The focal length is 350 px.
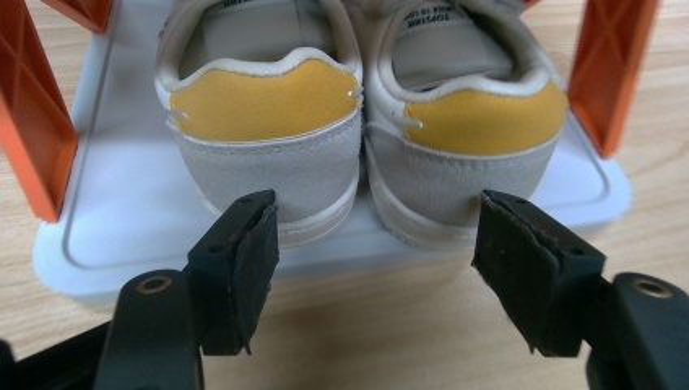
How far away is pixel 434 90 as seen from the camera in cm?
10.4

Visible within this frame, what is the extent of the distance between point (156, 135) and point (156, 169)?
0.02m

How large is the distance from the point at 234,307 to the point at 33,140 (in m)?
0.11

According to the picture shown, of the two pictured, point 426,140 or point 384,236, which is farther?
point 384,236

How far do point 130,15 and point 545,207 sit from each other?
23.3cm

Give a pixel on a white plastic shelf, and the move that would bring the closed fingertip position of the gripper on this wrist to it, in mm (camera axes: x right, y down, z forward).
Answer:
[121,212], offset (-96, -1, 22)

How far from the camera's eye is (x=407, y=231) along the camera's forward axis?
0.13 metres

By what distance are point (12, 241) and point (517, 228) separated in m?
0.18

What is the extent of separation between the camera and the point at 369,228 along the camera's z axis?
0.14 m

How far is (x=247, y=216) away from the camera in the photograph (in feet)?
0.27

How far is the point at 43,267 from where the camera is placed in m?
0.12

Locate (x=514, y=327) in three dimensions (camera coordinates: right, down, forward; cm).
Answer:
(6.5, 5.0, 13.3)

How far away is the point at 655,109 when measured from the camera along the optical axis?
0.648 ft

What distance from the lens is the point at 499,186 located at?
0.10m

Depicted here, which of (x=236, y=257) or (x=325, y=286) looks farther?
(x=325, y=286)

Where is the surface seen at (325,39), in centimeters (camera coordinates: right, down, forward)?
(-0.6, -5.1, 11.4)

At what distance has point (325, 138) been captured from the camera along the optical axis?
0.359ft

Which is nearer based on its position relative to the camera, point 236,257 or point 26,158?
point 236,257
